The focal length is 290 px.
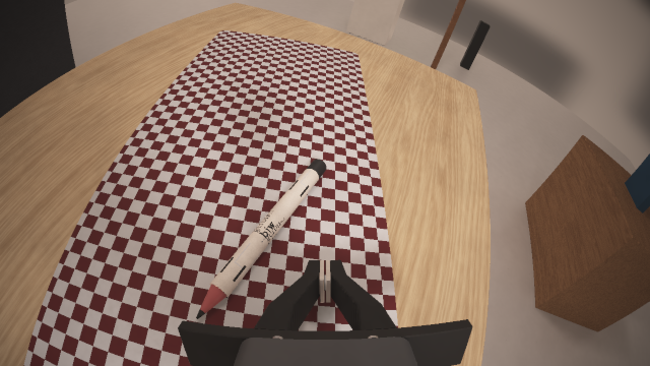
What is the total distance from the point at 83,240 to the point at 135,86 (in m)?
0.189

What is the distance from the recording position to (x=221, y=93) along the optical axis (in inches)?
10.98

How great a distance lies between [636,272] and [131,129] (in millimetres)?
1501

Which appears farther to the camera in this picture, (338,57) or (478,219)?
(338,57)

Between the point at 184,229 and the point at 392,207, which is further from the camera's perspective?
the point at 392,207

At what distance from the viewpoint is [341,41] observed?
0.457m

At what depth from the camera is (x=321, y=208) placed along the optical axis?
20.8 centimetres

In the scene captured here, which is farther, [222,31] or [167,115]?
[222,31]

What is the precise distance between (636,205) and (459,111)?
123.5cm

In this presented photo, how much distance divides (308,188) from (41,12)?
6.539 ft

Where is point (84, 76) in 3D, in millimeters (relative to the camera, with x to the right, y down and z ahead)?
(-291, -129, 258)

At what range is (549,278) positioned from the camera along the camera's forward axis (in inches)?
38.34

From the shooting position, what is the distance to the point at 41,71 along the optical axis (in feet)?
3.604

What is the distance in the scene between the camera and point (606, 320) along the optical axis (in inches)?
33.35

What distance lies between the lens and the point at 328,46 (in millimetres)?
426

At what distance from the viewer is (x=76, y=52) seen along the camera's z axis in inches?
61.57

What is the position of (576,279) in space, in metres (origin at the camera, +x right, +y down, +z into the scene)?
(0.975, 0.372, 0.807)

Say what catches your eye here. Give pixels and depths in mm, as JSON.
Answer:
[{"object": "marker", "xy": [260, 238], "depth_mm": 167}]
